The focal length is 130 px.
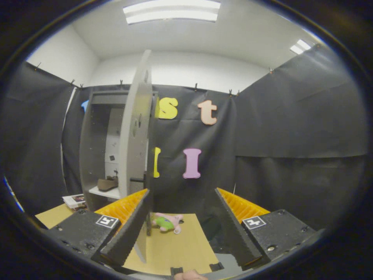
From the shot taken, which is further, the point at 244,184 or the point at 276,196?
the point at 244,184

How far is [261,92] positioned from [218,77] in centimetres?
65.3

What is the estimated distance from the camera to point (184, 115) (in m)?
1.127

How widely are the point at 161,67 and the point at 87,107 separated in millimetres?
1089

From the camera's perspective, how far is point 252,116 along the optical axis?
36.07 inches

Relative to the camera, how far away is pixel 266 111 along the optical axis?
2.526ft

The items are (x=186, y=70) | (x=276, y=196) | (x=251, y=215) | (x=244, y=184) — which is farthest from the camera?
(x=186, y=70)

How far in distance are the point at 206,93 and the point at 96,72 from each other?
1537 mm

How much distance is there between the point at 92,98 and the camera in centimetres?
52.0

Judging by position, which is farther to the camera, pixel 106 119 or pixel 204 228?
pixel 204 228

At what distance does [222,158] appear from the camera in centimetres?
109.2

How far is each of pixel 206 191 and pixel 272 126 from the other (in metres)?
0.842

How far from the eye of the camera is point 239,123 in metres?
1.074

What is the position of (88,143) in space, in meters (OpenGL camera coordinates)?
(-0.560, -0.023, -0.552)

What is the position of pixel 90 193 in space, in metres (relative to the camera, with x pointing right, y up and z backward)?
(-0.586, -0.379, -0.524)

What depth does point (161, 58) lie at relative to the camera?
1.240m

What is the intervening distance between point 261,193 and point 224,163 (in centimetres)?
46.7

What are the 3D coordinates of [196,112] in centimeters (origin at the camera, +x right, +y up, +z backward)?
(9.3, 29.2, -113.9)

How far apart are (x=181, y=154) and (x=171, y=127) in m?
0.293

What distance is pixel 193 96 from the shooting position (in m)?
1.170

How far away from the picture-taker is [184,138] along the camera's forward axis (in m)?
1.095

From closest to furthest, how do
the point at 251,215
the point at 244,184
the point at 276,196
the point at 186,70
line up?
1. the point at 251,215
2. the point at 276,196
3. the point at 244,184
4. the point at 186,70

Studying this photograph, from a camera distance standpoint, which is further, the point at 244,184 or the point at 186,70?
the point at 186,70
